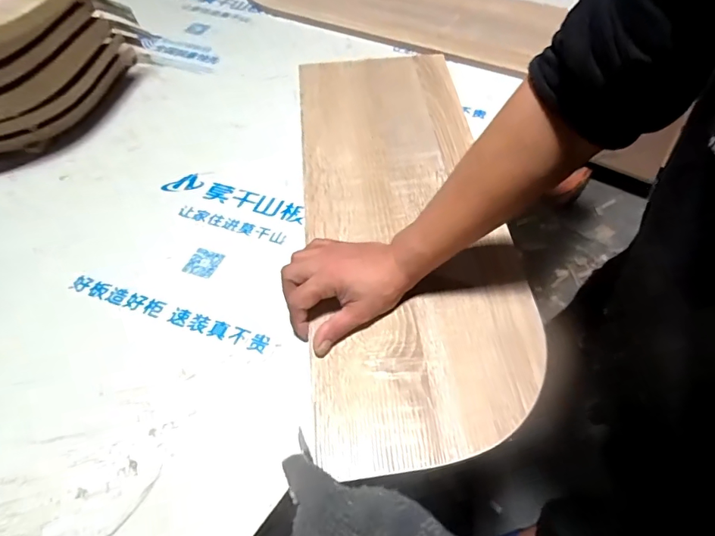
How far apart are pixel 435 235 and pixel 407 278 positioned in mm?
57

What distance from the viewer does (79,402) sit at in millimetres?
434

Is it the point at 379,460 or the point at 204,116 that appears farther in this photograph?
the point at 204,116

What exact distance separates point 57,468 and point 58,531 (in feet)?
0.163

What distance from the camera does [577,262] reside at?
1458 millimetres

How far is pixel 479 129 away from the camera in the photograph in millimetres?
637

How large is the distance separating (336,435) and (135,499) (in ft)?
0.539

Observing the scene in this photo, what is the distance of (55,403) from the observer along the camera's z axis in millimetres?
436

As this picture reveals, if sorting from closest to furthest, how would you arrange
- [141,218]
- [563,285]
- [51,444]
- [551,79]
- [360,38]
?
[551,79] < [51,444] < [141,218] < [360,38] < [563,285]

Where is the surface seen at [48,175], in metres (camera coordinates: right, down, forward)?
(-0.382, -0.116, 0.612)

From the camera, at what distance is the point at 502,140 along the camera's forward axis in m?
0.329

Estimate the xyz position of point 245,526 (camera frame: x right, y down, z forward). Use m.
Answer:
(-0.086, 0.201, 0.369)

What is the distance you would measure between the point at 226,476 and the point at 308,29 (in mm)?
720

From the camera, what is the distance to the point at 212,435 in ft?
1.345

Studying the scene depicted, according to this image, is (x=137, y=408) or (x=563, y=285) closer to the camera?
(x=137, y=408)

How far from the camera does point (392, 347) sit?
0.431 meters

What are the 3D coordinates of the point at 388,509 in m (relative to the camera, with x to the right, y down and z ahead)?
(0.021, 0.158, 0.302)

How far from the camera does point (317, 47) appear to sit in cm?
77.3

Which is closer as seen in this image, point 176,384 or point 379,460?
point 379,460

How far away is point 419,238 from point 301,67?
43.8cm

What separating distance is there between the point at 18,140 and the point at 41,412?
37.6 cm

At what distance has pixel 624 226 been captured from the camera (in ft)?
4.851

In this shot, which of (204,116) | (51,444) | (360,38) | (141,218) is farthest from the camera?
(360,38)
